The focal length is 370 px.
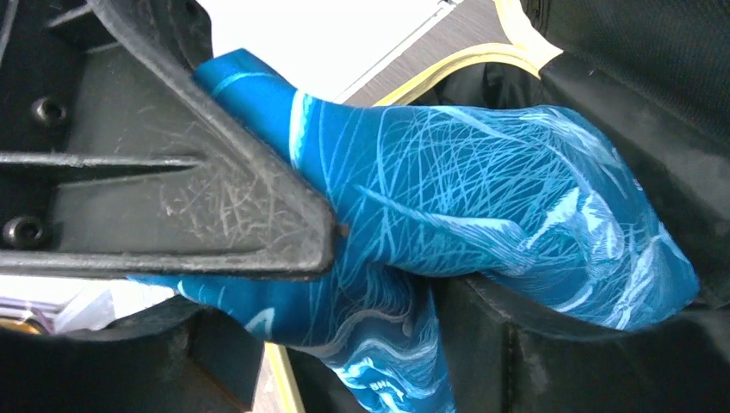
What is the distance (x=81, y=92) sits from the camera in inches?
3.82

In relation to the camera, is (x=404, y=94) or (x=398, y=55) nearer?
(x=404, y=94)

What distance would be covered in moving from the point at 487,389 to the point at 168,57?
10.2 centimetres

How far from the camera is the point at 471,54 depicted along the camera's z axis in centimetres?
42.1

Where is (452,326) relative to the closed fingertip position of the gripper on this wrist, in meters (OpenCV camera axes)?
(0.029, 0.014, -0.045)

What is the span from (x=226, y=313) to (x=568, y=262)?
0.299 feet

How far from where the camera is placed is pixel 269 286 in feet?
0.28

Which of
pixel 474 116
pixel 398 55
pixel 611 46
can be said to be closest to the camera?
pixel 474 116

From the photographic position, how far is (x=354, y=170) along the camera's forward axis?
3.36 inches

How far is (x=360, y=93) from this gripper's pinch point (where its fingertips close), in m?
0.53

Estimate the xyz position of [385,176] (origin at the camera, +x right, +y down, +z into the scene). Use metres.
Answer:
(0.006, -0.008, 0.088)

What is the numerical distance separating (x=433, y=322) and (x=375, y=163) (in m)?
0.07

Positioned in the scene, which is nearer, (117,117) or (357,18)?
(117,117)

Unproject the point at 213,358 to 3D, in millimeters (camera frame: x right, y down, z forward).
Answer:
(-31, 31, 77)

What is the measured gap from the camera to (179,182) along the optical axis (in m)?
0.08

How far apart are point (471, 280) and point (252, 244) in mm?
62

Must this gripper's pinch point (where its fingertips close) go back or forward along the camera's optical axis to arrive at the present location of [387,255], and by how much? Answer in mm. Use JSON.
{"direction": "back", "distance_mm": 60}

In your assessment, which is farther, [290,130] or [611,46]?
[611,46]

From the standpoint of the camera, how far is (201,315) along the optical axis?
81 mm

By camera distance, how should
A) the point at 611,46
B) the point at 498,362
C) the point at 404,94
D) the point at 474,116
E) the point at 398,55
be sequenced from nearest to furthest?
the point at 498,362 < the point at 474,116 < the point at 611,46 < the point at 404,94 < the point at 398,55

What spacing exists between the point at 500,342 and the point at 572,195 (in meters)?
0.06

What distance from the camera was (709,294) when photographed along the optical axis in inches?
11.52

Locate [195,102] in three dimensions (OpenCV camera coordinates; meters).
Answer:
(-0.036, -0.023, 0.080)

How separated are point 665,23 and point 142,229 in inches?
13.91

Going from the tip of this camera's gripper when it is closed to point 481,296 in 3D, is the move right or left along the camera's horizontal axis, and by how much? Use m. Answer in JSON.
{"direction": "right", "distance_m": 0.033}

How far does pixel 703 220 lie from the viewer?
0.28 metres

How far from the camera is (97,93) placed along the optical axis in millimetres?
95
